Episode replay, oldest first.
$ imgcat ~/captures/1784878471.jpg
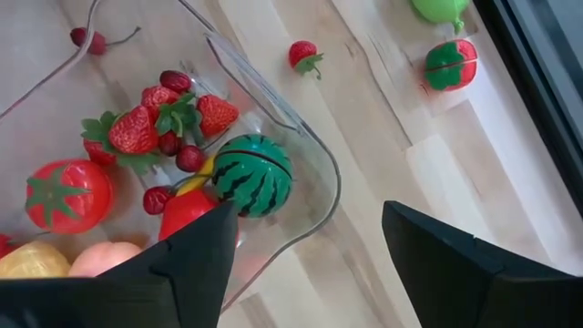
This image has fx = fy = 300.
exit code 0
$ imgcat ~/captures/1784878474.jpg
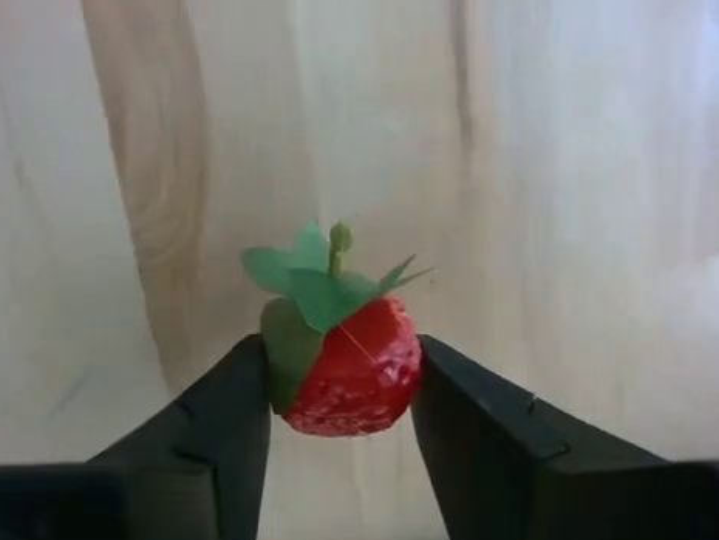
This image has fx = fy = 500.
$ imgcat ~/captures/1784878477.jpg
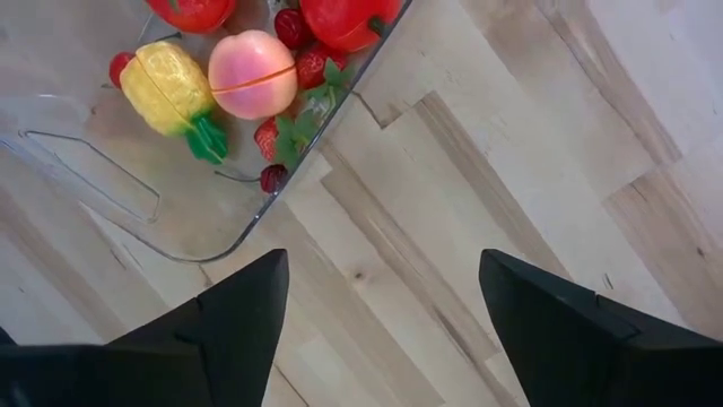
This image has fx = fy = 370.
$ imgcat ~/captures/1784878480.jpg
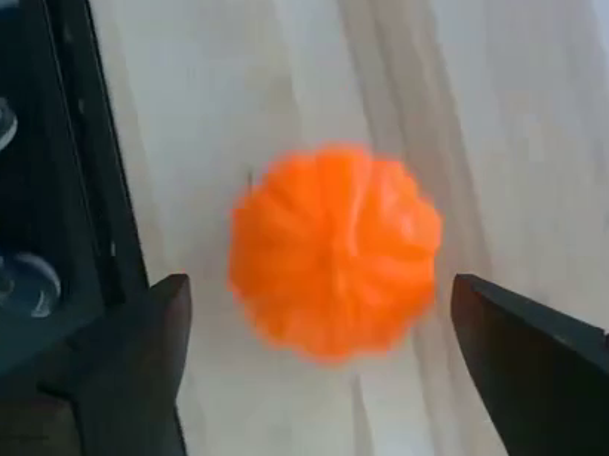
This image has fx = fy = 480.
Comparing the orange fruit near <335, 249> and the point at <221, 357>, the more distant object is the point at <221, 357>.
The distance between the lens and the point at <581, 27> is 0.135 metres.
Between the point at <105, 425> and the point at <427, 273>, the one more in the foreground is the point at <105, 425>.
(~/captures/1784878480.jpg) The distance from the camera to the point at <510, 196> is 0.136 metres.
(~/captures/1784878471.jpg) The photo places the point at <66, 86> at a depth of 0.247 metres.
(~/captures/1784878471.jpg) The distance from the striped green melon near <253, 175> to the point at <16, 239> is 0.207 metres.
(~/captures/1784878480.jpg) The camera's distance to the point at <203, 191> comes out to 0.137 metres.
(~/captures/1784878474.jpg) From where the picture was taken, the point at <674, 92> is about 0.137 metres away.
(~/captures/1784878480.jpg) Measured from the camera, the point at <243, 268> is 0.114 metres away.
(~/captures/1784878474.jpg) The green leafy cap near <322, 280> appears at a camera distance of 0.098 metres.
